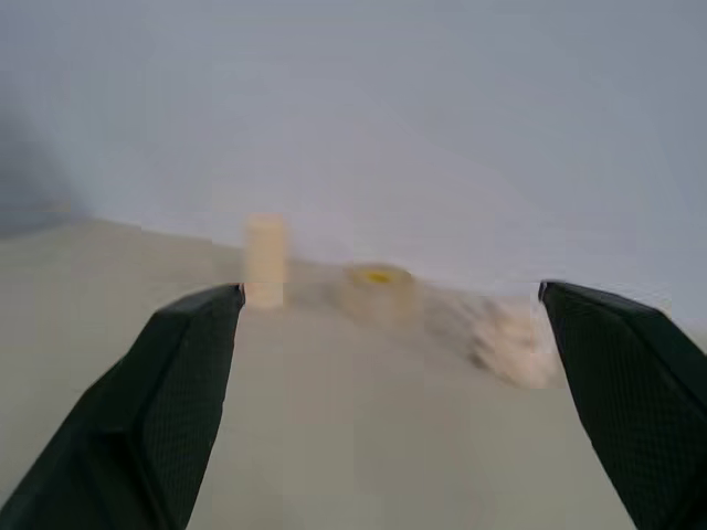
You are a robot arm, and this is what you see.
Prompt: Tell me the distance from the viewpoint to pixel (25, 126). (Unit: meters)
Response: 0.879 meters

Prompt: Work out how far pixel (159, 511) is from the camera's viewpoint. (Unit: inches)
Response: 2.5 inches

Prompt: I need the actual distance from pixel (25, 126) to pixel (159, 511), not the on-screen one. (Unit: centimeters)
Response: 107.8 centimeters

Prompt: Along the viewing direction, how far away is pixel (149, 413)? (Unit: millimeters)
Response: 58 millimeters

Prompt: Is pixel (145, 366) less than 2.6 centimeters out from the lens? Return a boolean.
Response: False

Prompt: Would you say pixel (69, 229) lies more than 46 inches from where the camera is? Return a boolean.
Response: False

